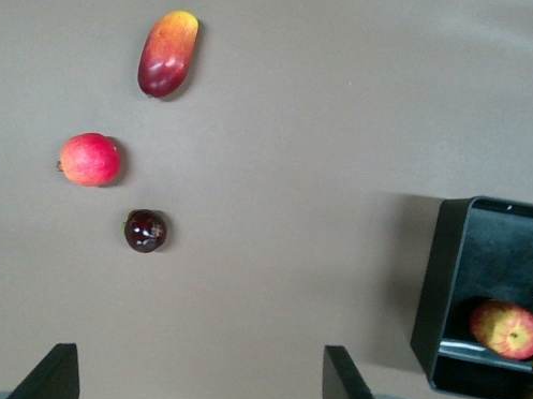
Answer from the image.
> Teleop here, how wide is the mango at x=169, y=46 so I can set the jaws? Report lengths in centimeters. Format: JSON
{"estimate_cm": 6}
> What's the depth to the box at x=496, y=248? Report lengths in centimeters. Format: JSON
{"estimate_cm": 57}
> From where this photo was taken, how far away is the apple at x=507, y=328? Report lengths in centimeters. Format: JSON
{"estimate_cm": 51}
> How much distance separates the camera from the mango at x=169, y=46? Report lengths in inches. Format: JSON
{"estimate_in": 21}
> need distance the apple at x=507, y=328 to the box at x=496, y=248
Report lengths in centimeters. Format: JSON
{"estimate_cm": 11}
